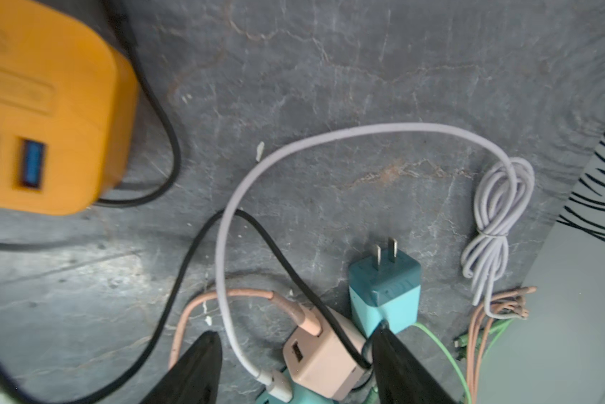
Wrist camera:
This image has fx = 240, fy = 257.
1. Give the along-axis distance from the fingertip plane to the teal plug at pixel (385, 274). Report lengths in cm. Reply in plain English.
About 4.9 cm, forward only.
2. Give the lateral move that would center the gripper on the teal plug at pixel (385, 274). Report lengths in cm. Reply in plain English.
Estimate: 5.6 cm right.
